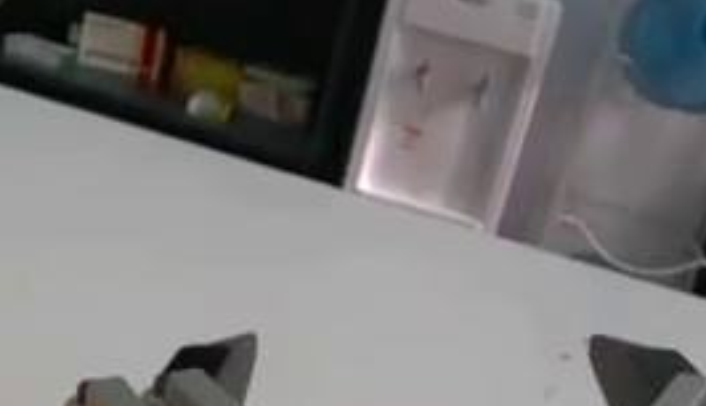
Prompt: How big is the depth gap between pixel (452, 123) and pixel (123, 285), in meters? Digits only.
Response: 1.14

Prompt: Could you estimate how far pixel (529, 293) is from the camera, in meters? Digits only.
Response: 0.57

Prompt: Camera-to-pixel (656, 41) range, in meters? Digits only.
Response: 1.47

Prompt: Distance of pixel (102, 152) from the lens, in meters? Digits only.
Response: 0.62

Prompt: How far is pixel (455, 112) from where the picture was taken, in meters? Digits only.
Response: 1.59

